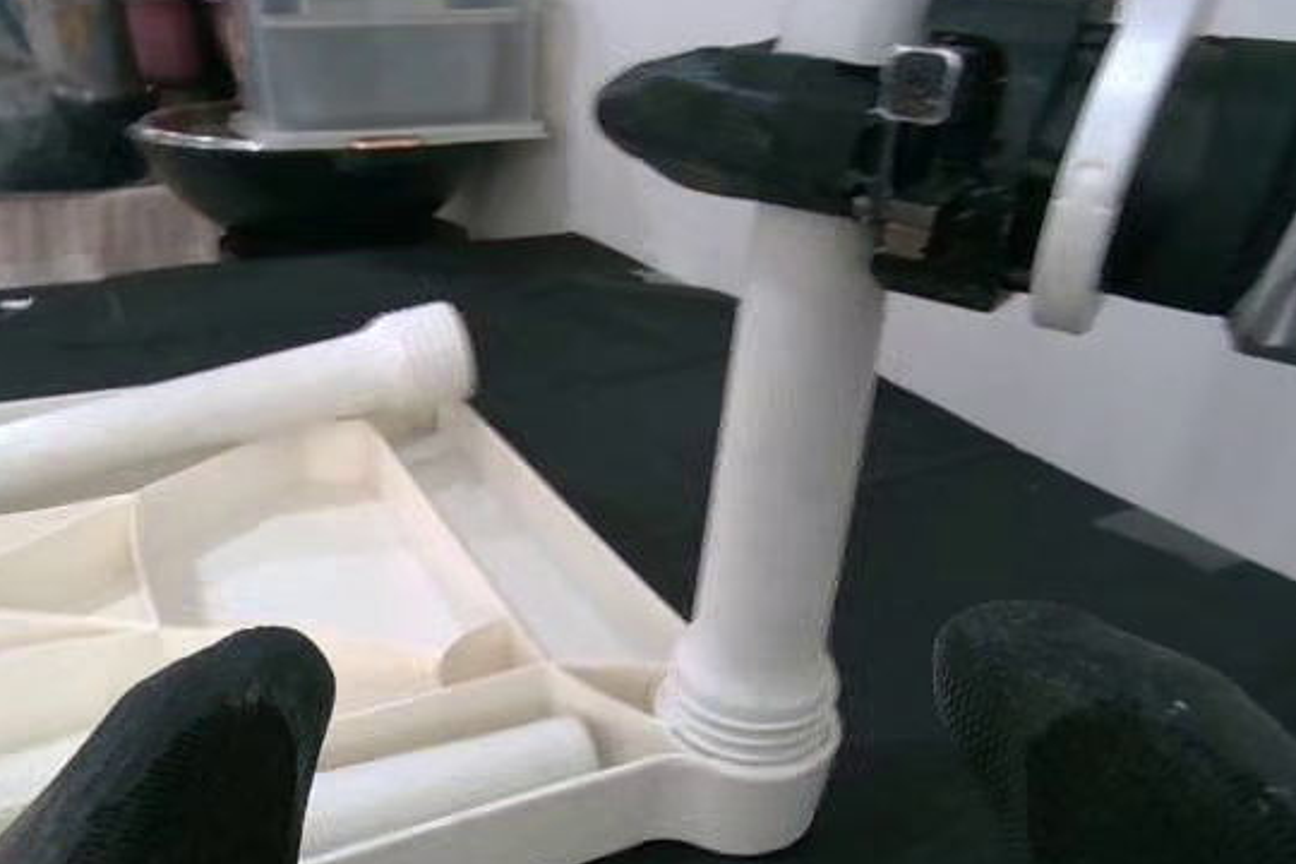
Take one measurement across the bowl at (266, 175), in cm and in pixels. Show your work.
Actual size: about 26.4 cm
Opposite edges: (145, 155), (441, 204)
Apparent size = sqrt((441 - 145)^2 + (204 - 155)^2) = 300 px
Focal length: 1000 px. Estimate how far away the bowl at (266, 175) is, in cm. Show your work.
Distance = focal length * actual size / apparent size = 1000 * 26.4 / 300 = 88.0 cm
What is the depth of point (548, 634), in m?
0.384
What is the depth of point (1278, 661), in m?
0.398
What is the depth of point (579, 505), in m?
0.479
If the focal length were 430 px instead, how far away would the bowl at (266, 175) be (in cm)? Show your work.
Distance = focal length * actual size / apparent size = 430 * 26.4 / 300 = 37.8 cm
